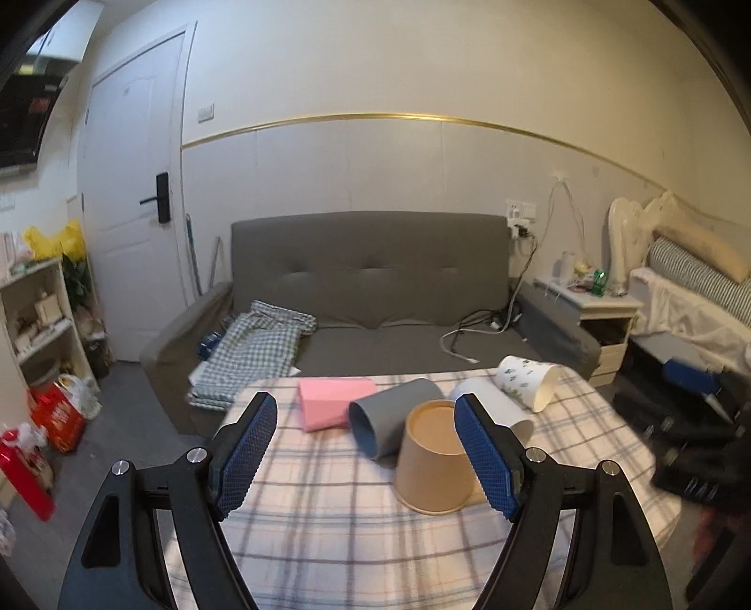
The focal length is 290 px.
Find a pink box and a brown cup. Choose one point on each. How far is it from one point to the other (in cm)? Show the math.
Pink box: pixel (335, 404), depth ≈ 33.1 cm
Brown cup: pixel (433, 462), depth ≈ 20.9 cm
Difference across the image ≈ 9.1 cm
Depth difference = 33.1 - 20.9 = 12.2 cm
Distance = √(difference across the image² + depth difference²) = √(9.1² + 12.2²) = 15.2 cm
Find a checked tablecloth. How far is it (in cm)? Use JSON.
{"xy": [328, 530], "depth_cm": 21.6}
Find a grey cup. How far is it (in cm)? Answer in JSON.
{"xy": [396, 418], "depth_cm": 28.9}
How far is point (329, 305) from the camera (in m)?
1.122
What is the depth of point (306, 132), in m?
1.005
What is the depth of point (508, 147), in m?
1.011
